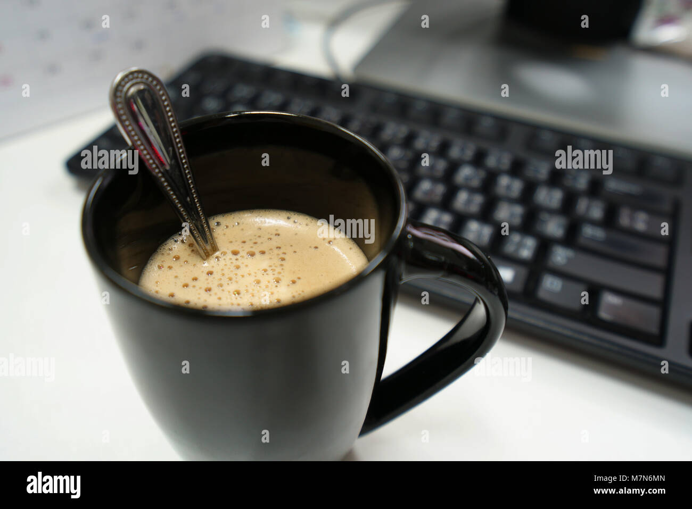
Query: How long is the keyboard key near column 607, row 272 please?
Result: Approx. 47 mm.
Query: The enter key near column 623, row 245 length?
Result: Approx. 38 mm.
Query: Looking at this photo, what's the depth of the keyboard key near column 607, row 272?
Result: Approx. 323 mm.
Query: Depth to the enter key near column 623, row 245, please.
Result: Approx. 334 mm.
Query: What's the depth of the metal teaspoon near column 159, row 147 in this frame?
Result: Approx. 233 mm.
